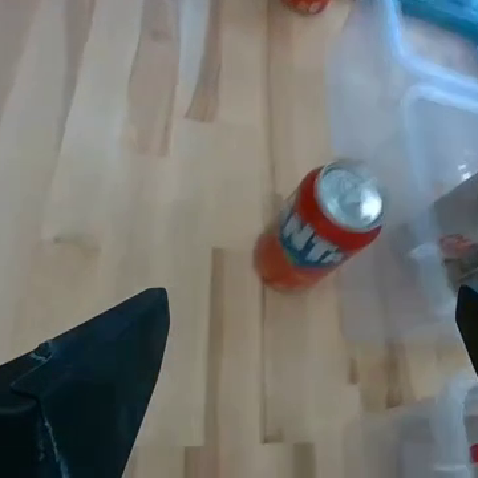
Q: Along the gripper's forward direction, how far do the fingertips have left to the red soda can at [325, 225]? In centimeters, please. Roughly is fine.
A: 17 cm
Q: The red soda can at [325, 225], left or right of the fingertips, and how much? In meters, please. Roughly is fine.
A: 0.02 m to the right
